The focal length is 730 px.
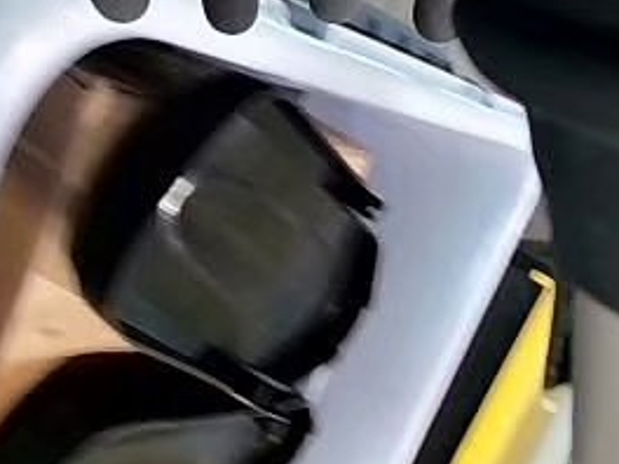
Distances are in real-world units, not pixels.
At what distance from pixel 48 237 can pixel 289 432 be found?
0.289 m

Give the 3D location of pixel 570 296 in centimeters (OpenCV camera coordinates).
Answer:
(2.6, 0.6, 7.6)

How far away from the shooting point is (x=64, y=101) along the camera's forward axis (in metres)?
0.291

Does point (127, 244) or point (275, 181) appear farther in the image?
point (275, 181)

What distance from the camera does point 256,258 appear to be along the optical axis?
39.8 cm

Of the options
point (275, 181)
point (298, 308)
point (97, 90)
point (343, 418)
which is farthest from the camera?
point (343, 418)

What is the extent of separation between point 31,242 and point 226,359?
5.63 inches

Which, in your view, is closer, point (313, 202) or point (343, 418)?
point (313, 202)

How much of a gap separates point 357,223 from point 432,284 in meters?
0.104

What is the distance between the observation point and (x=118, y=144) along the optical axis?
30.5 cm

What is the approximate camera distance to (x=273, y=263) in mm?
411

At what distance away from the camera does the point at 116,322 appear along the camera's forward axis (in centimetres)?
31.6

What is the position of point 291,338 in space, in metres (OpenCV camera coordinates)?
(-0.011, 0.065, 0.458)

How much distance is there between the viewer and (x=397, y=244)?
1.745 feet

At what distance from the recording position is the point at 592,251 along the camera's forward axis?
69 mm

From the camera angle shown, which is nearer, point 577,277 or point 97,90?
point 577,277

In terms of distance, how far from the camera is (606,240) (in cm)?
6.7

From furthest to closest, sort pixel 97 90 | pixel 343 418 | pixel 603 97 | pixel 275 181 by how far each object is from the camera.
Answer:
pixel 343 418
pixel 275 181
pixel 97 90
pixel 603 97

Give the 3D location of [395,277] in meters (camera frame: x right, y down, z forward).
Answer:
(0.061, 0.032, 0.536)

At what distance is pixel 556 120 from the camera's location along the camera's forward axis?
63mm

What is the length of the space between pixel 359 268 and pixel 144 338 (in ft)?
0.577

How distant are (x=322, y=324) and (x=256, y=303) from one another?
0.250ft

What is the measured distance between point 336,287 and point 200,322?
11.8 centimetres
